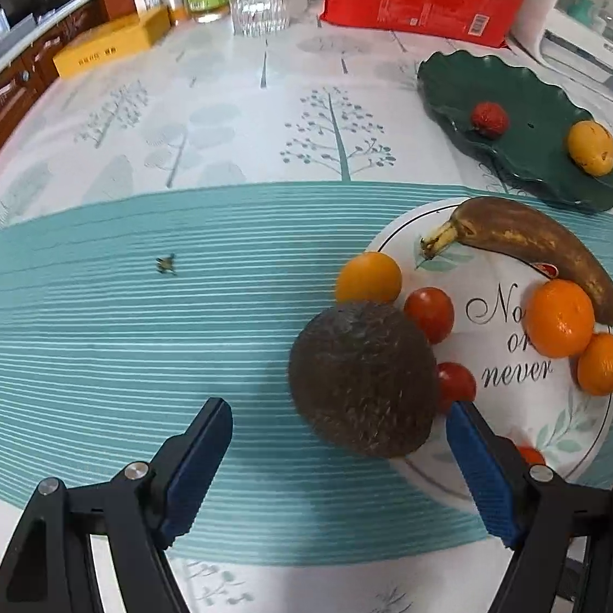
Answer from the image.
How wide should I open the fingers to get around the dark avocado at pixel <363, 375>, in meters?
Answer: Maybe 0.058 m.
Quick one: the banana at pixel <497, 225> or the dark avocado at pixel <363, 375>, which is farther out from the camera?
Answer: The banana is further away.
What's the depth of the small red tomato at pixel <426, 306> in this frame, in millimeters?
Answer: 161 mm, roughly.
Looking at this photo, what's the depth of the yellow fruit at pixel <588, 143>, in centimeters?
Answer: Close to 21.4 cm.
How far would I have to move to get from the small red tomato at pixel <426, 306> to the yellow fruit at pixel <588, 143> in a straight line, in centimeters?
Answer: About 25.0 cm.
